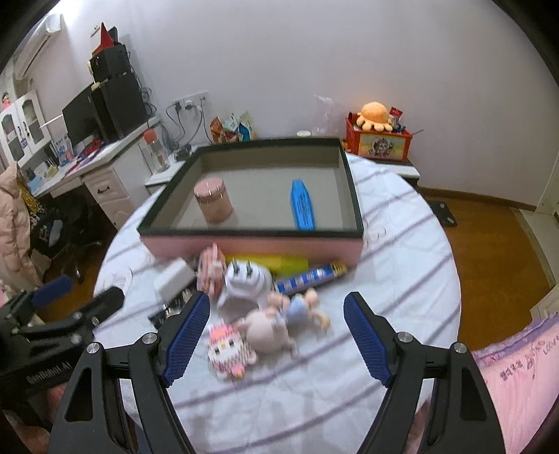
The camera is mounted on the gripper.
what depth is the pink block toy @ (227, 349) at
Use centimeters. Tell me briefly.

Roughly 17.3 cm.

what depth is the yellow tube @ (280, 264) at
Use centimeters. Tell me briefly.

Roughly 23.4 cm.

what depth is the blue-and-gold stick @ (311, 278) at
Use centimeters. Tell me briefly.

Roughly 22.0 cm.

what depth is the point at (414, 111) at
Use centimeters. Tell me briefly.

Roughly 90.3 cm.

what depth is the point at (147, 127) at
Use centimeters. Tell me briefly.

Roughly 99.6 cm.

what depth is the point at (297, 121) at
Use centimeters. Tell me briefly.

Roughly 109.0 cm.

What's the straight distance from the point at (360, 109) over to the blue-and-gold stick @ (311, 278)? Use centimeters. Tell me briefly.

Close to 116.3 cm.

